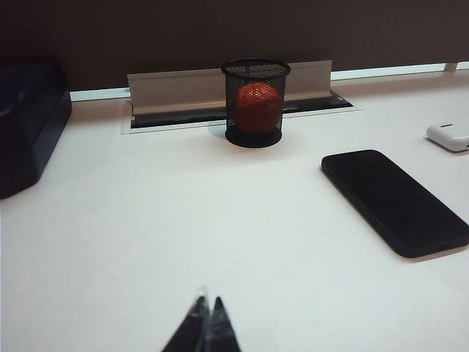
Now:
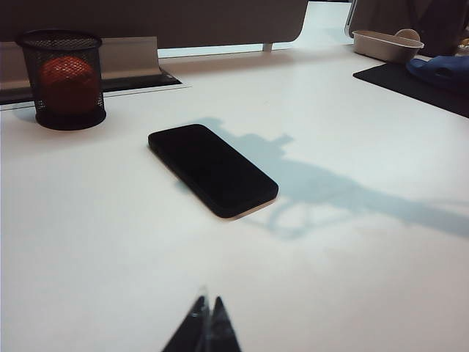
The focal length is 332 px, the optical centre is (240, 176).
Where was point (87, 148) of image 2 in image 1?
[266, 165]
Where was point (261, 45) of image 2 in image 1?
[443, 65]
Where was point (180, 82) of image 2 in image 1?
[351, 105]
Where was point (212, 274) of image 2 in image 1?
[394, 318]
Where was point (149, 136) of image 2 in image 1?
[324, 158]
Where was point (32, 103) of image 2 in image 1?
[224, 121]
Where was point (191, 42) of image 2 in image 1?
[365, 63]
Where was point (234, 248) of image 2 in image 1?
[419, 295]
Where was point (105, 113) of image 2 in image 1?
[281, 133]
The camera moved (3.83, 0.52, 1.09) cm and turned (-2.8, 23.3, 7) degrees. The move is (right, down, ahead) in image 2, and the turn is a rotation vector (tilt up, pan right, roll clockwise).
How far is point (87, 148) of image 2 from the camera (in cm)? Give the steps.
In image 1: (266, 165)
Lens distortion: small
Corrected for the turn = (266, 165) rotated by (2.8, -23.3, -7) degrees = (124, 153)
Parallax in x = 124 - 87 = 37 px
Pixels from centre = 124 - 240 = -116 px
Depth = (focal length × move right - pixels from centre × move ahead) / parallax = (332 × 3.83 - (-116) × 1.09) / 37 = (1271.56 - (-126.44)) / 37 = 1398 / 37 = 37.8 cm
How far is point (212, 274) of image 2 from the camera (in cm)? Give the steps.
In image 1: (394, 318)
Lens distortion: small
Corrected for the turn = (394, 318) rotated by (2.8, -23.3, -7) degrees = (261, 276)
Parallax in x = 261 - 212 = 49 px
Pixels from centre = 261 - 240 = 21 px
Depth = (focal length × move right - pixels from centre × move ahead) / parallax = (332 × 3.83 - 21 × 1.09) / 49 = (1271.56 - 22.89) / 49 = 1248.67 / 49 = 25.5 cm
